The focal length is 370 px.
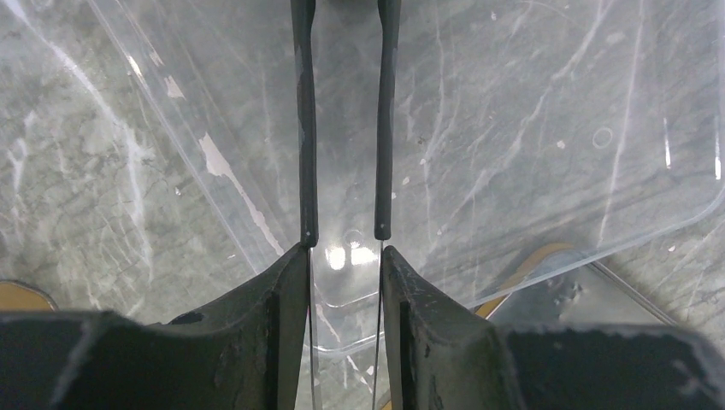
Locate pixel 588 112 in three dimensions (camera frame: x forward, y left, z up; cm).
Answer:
(18.9, -11.7, 4.9)

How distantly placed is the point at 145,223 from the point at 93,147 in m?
0.044

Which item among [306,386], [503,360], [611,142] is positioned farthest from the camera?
[306,386]

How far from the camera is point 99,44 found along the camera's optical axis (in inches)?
6.31

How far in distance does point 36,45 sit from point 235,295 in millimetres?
158

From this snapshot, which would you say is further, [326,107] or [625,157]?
[625,157]

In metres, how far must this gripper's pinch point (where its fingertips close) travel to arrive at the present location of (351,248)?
0.058

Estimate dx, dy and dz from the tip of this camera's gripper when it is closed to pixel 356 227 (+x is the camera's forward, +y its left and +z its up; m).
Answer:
(0.054, -0.003, 0.006)

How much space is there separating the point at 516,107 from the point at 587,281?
0.402ft

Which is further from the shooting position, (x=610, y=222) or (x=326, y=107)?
(x=610, y=222)

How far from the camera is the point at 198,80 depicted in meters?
0.169

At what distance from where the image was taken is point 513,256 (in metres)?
0.217

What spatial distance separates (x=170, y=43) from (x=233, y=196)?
0.246 feet

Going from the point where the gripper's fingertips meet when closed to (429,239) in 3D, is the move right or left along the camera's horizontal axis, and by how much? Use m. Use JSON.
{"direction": "right", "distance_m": 0.045}

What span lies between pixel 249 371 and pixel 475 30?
16.9 centimetres

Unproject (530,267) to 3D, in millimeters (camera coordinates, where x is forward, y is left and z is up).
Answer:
(219, -100, -36)

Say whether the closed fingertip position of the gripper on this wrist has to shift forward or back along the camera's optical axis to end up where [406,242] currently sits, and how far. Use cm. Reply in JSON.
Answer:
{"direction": "forward", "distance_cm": 5.9}

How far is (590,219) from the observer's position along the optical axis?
21.3 cm

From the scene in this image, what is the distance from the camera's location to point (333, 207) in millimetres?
198

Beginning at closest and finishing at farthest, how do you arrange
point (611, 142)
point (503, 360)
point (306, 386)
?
point (503, 360), point (611, 142), point (306, 386)

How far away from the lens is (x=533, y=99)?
0.184 meters

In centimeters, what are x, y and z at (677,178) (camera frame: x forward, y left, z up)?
(20.7, -18.0, 1.6)

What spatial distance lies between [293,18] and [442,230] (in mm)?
130

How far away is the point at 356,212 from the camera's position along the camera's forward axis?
0.654 feet

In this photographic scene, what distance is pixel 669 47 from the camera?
18.0 centimetres

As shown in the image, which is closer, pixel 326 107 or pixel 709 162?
pixel 326 107

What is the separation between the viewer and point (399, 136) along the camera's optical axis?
0.186m
